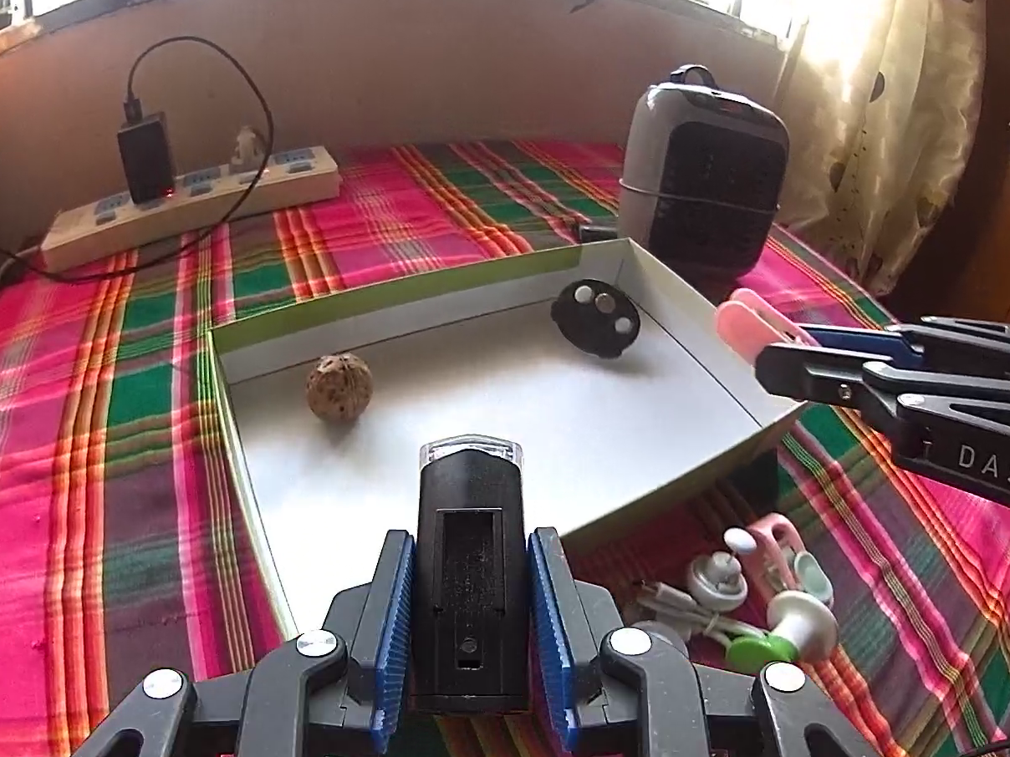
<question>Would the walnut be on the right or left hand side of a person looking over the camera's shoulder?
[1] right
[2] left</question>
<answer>2</answer>
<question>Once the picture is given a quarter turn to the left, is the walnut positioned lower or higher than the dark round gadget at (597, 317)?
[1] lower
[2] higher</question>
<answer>1</answer>
